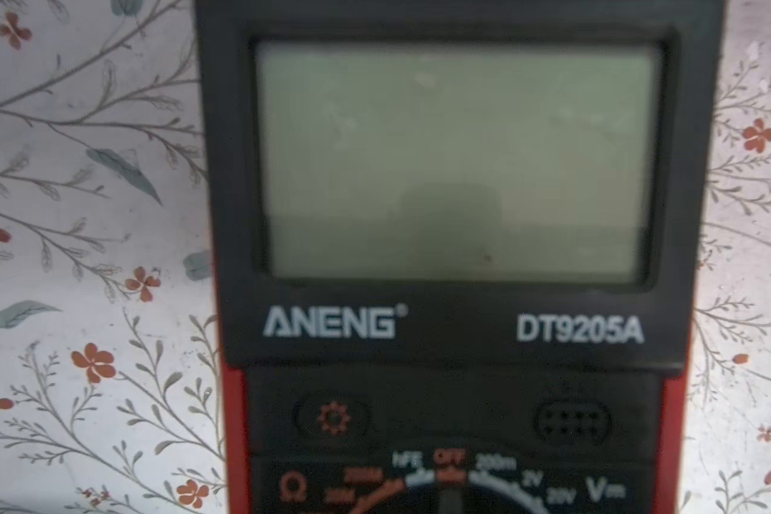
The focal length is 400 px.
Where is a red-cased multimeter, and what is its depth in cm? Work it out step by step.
Position in the image: (457, 120)
Edge pixels: (221, 318), (689, 318)
Apparent size = 689 − 221 = 468 px
Actual size ≈ 6.9 cm
Distance = focal length × actual size ÷ apparent size = 400 × 6.9 ÷ 468 = 5.9 cm
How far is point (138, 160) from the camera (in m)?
0.176
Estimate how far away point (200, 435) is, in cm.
20.5
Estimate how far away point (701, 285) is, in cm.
19.5
